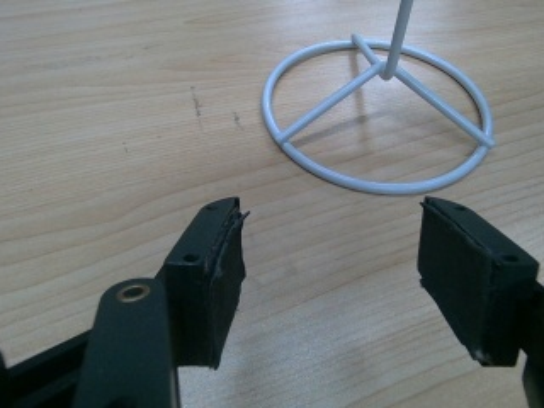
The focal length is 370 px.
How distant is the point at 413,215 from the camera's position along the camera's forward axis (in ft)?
0.570

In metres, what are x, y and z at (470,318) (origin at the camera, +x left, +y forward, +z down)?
(-0.042, 0.076, 0.024)

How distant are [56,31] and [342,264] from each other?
0.263 metres

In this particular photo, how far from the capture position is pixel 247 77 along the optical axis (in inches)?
9.36

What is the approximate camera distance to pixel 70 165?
195 millimetres

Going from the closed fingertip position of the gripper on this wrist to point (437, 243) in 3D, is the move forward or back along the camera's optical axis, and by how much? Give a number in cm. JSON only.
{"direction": "back", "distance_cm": 2.1}

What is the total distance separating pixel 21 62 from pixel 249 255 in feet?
0.693

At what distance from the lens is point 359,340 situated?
0.460ft

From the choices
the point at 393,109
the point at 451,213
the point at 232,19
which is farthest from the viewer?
the point at 232,19

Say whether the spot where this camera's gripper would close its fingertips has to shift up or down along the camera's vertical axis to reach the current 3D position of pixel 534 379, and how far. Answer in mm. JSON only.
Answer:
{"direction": "down", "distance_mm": 25}

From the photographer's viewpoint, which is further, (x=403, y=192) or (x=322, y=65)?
(x=322, y=65)

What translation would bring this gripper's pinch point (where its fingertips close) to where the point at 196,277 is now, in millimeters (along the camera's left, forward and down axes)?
(31, -40, 8)

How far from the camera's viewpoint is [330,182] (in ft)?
0.611

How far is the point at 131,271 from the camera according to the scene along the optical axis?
0.523 ft

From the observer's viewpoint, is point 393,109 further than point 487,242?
Yes

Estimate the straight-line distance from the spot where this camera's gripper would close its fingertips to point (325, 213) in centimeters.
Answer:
6.4

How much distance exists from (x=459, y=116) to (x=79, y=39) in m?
0.256

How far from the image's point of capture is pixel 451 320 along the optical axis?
0.276ft

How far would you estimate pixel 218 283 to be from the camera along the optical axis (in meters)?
0.078

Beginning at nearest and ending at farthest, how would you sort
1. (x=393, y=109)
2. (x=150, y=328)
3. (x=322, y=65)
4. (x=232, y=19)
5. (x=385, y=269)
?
1. (x=150, y=328)
2. (x=385, y=269)
3. (x=393, y=109)
4. (x=322, y=65)
5. (x=232, y=19)

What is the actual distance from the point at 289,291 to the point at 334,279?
20 millimetres

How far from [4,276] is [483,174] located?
0.756 feet

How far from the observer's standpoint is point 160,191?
184mm

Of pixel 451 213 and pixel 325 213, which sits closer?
pixel 451 213

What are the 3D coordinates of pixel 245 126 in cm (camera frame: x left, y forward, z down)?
(1.5, 21.0, -4.4)

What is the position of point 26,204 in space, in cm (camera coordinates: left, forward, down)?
(11.7, 18.0, 0.0)
